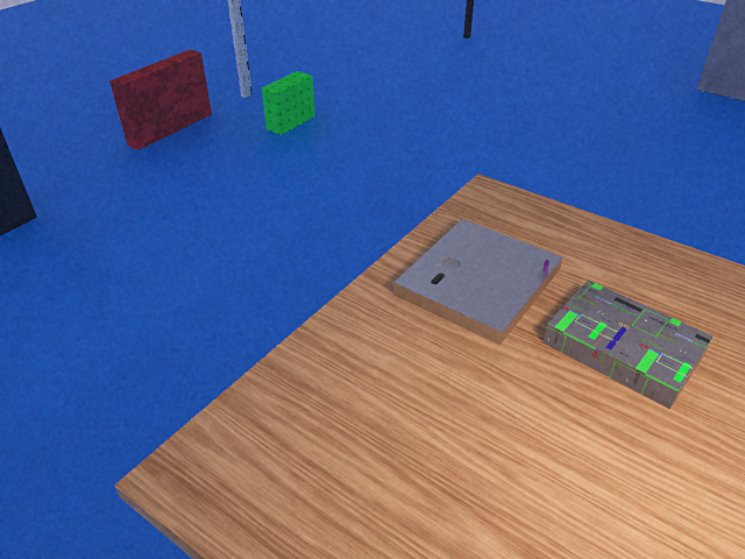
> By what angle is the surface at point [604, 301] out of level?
about 0 degrees
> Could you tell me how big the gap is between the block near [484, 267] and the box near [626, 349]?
about 49 mm
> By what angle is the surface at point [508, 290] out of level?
about 0 degrees
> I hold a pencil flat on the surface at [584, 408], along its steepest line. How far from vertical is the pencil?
about 90 degrees
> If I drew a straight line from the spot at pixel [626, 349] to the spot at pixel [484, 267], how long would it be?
about 258 mm
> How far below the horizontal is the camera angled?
about 40 degrees
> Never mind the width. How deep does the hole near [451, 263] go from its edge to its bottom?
about 6 mm
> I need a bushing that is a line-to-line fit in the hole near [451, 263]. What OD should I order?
about 31 mm
